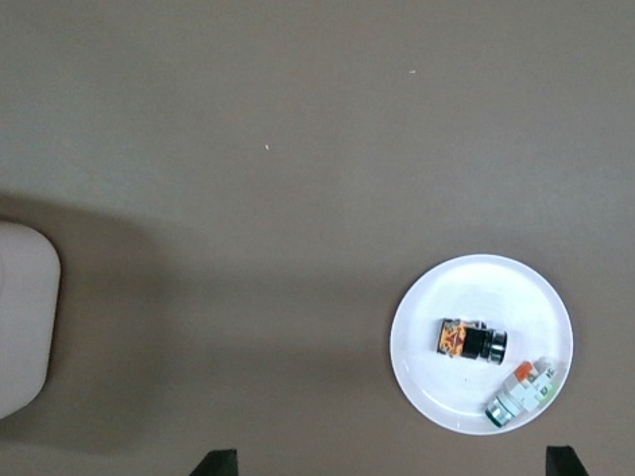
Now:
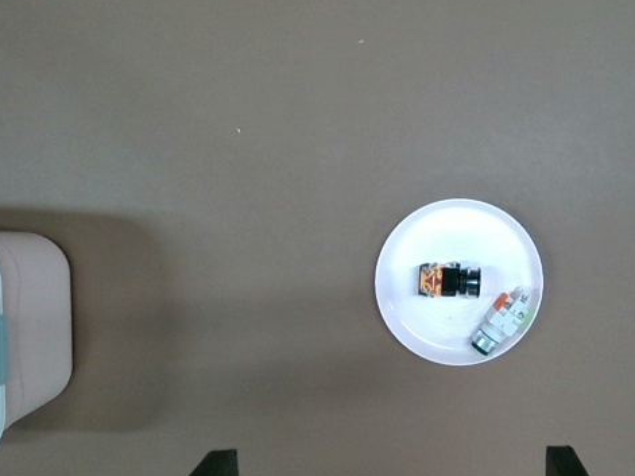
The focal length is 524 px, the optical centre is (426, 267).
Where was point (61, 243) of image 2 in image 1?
[55, 240]
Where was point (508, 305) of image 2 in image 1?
[532, 378]
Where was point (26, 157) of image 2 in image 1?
[32, 141]
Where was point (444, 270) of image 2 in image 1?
[468, 330]
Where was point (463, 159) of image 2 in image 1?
[503, 212]
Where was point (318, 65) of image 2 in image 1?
[363, 90]
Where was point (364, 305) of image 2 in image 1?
[375, 353]
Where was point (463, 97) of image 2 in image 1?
[513, 147]
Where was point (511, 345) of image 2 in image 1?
[528, 420]
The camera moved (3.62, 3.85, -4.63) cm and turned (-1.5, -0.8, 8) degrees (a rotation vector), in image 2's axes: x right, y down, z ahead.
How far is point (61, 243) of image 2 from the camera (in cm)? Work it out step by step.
In image 1: (55, 240)
Lens distortion: small
With the camera's turn undone = (55, 240) rotated by (1.5, 0.8, -8) degrees = (65, 278)
Parallax in y = 278 − 243 = 35 px
Pixels from centre = 278 − 267 = 11 px
Depth = (focal length × move down − pixels from centre × move ahead) ÷ parallax = (524 × 3.85 − 11 × (-4.63)) ÷ 35 = (2017.4 − (-50.93)) ÷ 35 = 2068.33 ÷ 35 = 59.1 cm
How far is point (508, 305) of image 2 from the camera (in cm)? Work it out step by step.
In image 1: (532, 378)
Lens distortion: small
With the camera's turn undone = (532, 378) rotated by (1.5, 0.8, -8) degrees = (553, 348)
Parallax in x = 553 − 508 = 45 px
Pixels from centre = 553 − 426 = 127 px
Depth = (focal length × move right − pixels from centre × move ahead) ÷ parallax = (524 × 3.62 − 127 × (-4.63)) ÷ 45 = (1896.88 − (-588.01)) ÷ 45 = 2484.89 ÷ 45 = 55.2 cm
